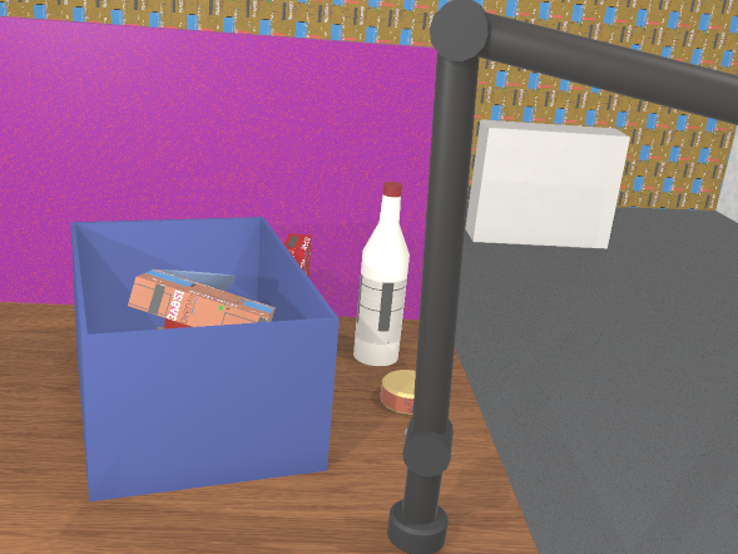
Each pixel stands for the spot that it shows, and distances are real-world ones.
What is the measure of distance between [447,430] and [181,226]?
23.42 inches

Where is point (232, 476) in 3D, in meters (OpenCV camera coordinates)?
(-0.173, 0.253, 1.056)

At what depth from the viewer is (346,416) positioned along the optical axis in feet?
4.05

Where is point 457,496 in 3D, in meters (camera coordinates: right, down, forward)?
(0.114, 0.281, 1.077)

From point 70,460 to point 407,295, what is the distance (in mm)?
881

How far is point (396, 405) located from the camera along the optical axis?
1249 mm

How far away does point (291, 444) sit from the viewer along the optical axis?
1.07 m

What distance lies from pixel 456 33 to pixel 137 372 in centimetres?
51.7

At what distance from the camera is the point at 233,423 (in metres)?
1.03

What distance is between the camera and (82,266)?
1.29 meters

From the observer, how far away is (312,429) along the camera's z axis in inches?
42.14

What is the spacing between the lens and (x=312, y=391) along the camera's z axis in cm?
104.9

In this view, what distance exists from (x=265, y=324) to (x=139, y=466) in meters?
0.23

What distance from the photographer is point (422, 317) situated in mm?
879

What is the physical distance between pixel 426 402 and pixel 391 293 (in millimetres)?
452

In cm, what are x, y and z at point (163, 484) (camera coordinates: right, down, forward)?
(-25.3, 25.5, 102.5)

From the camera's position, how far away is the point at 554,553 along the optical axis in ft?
6.85
